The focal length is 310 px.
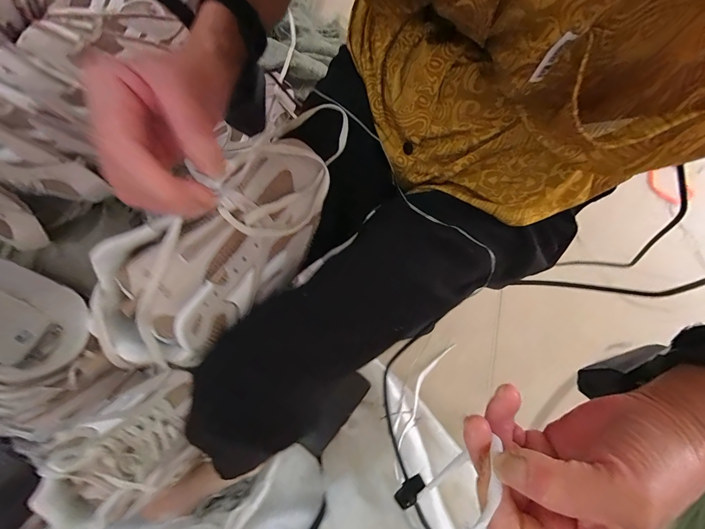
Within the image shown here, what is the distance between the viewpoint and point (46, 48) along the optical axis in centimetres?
40.8

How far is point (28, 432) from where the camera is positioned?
18.54 inches

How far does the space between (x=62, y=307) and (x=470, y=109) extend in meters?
0.736

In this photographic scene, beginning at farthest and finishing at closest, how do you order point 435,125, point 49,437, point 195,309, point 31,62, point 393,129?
point 49,437 → point 31,62 → point 393,129 → point 435,125 → point 195,309

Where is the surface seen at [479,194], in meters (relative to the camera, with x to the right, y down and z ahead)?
(0.119, -0.065, 0.295)

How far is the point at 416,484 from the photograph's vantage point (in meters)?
0.264

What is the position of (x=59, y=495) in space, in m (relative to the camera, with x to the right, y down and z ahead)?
(-0.369, 0.291, 0.397)

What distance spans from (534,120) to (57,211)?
2.171ft

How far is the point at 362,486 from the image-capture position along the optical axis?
1.662 ft

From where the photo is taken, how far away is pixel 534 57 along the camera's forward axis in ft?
0.601

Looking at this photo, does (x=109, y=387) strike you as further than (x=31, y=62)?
Yes

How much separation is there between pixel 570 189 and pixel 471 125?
10.4cm

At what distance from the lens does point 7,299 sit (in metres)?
0.501

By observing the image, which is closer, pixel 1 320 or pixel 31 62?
pixel 31 62

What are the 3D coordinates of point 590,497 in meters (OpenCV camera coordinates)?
(0.097, 0.095, 0.129)

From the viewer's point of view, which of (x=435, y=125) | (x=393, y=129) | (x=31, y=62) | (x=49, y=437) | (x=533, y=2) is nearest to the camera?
(x=533, y=2)

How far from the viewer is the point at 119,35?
0.444 m

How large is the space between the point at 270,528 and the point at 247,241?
1.691 feet

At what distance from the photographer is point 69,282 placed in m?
0.568

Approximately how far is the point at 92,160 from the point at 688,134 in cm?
63.4

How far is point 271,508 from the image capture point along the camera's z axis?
0.535 meters

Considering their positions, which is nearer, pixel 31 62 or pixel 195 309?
pixel 195 309

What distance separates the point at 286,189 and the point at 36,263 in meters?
0.540
